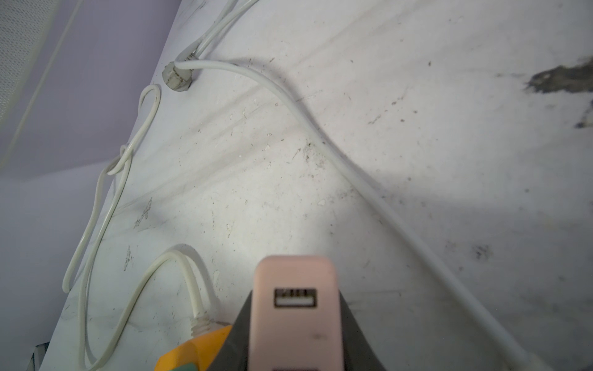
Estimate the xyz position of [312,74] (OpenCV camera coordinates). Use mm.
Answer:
(16, -78, 167)

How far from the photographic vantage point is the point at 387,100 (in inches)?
4.97

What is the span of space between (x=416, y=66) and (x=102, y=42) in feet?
1.713

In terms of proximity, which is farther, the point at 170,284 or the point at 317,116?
the point at 170,284

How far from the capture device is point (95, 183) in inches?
15.86

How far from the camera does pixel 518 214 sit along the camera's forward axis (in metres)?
0.084

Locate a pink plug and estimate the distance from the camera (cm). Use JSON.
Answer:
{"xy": [295, 308], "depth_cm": 5.8}

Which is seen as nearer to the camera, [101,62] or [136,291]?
[136,291]

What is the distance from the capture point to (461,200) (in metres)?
0.095

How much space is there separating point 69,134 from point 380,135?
0.510 m

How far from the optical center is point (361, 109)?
5.29 inches

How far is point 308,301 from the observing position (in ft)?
0.195

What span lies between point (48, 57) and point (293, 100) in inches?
16.68

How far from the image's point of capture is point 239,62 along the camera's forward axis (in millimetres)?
233

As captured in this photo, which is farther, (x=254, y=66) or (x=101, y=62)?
(x=101, y=62)

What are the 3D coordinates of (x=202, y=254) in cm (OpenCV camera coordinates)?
(-7.9, 6.2, 18.4)

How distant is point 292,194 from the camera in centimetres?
14.8

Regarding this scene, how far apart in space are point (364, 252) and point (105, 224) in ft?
1.333
